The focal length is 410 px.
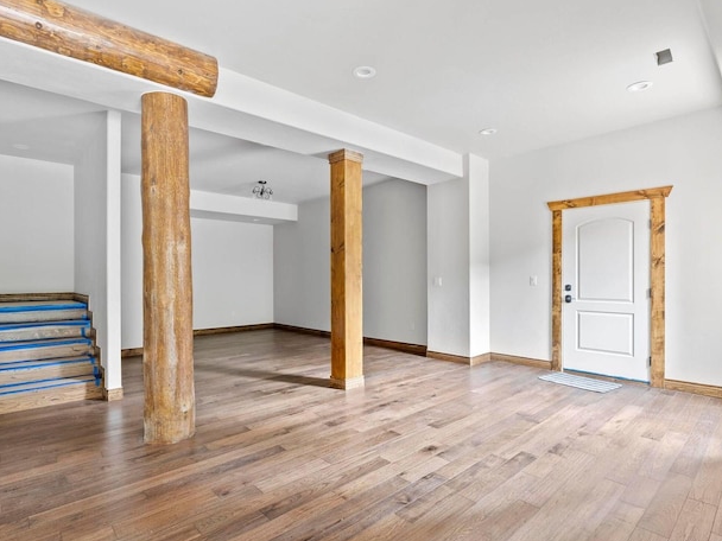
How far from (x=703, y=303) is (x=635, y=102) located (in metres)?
2.15

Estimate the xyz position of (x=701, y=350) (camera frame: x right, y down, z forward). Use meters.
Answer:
(3.51, 0.83, 4.28)

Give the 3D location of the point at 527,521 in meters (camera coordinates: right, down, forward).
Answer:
(0.85, 1.28, 2.11)

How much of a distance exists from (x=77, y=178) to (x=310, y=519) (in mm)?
5871

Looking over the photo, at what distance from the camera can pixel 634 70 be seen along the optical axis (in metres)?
3.41

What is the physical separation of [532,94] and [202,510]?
4143 mm

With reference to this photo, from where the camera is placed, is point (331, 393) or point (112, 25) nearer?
point (112, 25)

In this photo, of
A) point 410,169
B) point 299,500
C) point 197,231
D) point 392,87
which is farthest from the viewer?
point 197,231

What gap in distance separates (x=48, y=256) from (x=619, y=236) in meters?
7.58

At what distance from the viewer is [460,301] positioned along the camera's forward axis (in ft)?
19.0

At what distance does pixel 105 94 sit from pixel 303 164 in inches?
120

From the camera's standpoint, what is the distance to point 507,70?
11.2 feet

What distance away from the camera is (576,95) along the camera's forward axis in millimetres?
3891

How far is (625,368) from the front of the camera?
4805mm

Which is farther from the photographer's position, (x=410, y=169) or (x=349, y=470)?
(x=410, y=169)

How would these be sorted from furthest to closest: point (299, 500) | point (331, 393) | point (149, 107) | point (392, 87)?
point (331, 393) > point (392, 87) > point (149, 107) > point (299, 500)

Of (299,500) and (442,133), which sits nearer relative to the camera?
(299,500)

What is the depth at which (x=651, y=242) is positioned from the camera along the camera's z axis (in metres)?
4.59

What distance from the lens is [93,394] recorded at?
13.8ft

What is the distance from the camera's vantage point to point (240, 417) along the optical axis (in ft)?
11.9

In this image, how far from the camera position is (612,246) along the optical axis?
487 cm

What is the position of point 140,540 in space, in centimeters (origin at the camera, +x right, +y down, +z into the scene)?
(-104, 128, 194)

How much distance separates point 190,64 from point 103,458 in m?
2.86
